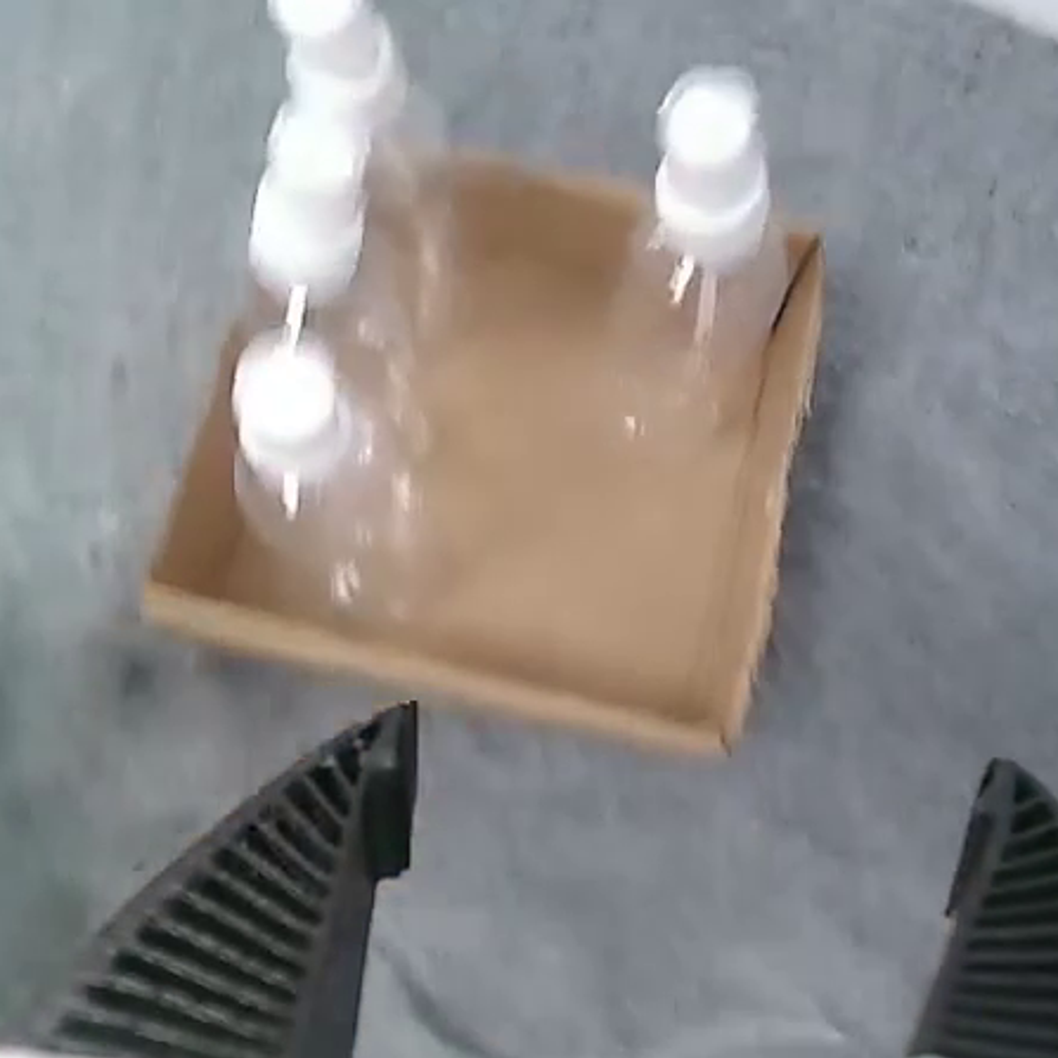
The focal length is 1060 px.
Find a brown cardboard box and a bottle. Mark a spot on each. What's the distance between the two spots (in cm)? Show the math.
Brown cardboard box: pixel (604, 604), depth ≈ 32.8 cm
Bottle: pixel (661, 365), depth ≈ 35.4 cm
Difference in the image plane ≈ 8.1 cm
Depth difference = 35.4 - 32.8 = 2.6 cm
Straight-line distance = sqrt(difference in the image plane^2 + depth difference^2) = sqrt(8.1^2 + 2.6^2) = 8.5 cm
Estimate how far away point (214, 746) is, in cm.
31.4
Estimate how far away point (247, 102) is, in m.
0.391
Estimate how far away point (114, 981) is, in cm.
8.7
